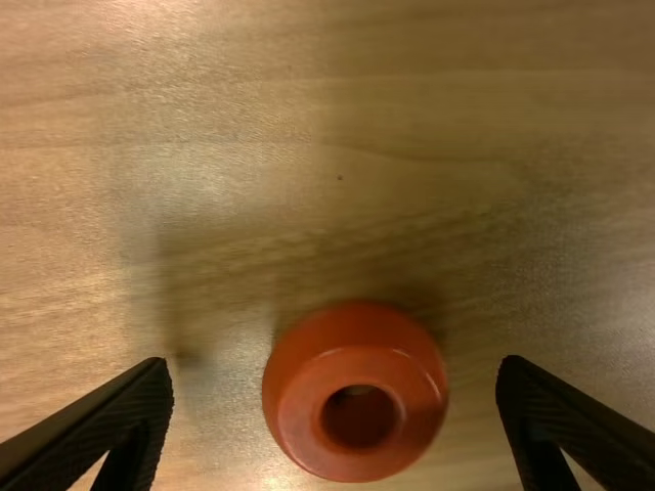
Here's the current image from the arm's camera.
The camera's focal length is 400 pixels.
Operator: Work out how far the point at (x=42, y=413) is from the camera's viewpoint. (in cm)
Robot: 10.6 cm
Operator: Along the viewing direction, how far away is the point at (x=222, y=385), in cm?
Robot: 10.6 cm
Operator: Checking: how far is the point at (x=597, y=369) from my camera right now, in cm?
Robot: 11.0 cm
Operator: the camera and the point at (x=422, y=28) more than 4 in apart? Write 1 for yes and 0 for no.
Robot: 0
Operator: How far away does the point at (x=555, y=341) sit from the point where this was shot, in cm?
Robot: 10.6 cm
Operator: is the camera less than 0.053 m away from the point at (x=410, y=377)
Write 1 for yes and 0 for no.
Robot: 0
